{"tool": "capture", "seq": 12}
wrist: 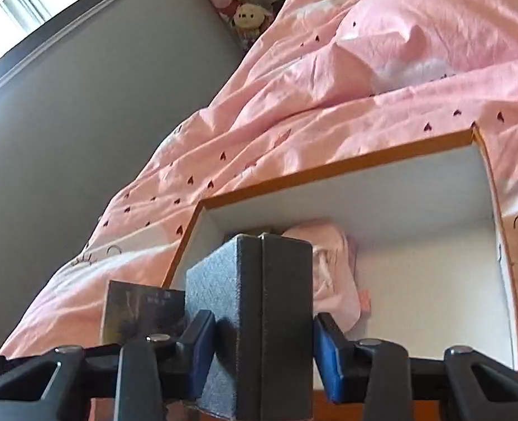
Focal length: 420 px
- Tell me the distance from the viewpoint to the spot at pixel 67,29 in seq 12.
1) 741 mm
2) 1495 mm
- 2)
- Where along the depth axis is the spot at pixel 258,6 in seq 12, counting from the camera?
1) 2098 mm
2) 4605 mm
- 1)
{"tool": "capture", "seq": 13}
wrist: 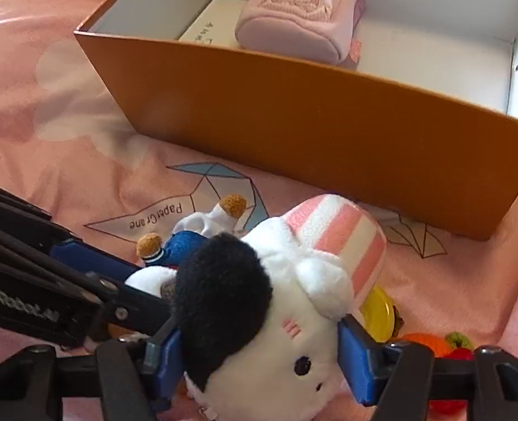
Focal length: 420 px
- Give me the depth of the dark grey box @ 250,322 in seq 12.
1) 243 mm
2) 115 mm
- 2)
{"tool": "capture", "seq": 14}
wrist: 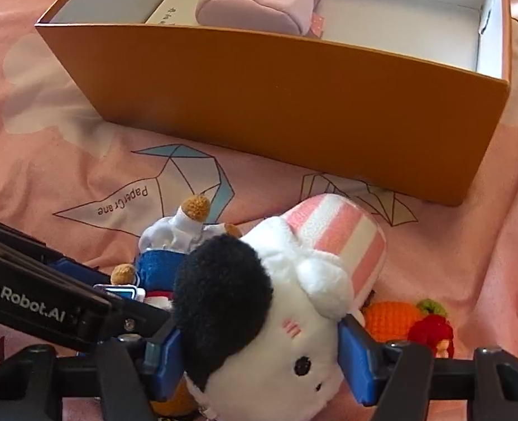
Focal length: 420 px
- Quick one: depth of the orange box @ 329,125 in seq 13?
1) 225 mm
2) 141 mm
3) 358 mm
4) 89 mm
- 1)
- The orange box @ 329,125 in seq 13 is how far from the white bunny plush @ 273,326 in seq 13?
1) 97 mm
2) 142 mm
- 2)
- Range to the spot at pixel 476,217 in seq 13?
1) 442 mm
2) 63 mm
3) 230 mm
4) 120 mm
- 3)
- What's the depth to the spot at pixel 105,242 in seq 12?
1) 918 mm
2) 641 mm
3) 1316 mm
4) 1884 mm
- 2)
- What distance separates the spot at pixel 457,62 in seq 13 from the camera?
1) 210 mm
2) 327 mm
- 2)
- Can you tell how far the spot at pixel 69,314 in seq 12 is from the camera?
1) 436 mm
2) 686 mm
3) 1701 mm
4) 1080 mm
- 1)
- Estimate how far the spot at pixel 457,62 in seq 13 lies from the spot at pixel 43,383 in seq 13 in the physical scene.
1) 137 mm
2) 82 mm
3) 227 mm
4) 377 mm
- 4)
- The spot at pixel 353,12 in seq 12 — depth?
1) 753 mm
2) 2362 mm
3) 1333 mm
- 1)
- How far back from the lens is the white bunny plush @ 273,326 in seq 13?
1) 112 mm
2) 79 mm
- 1)
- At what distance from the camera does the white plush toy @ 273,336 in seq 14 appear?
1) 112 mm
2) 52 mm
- 1)
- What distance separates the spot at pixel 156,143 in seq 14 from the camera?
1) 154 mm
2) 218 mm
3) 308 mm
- 3)
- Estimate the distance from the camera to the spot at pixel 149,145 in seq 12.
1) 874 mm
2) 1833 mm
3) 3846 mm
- 2)
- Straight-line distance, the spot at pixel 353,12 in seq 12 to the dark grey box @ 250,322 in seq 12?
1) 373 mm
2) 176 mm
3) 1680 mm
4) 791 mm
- 4)
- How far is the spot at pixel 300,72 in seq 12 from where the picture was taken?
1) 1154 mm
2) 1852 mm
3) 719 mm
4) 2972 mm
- 3)
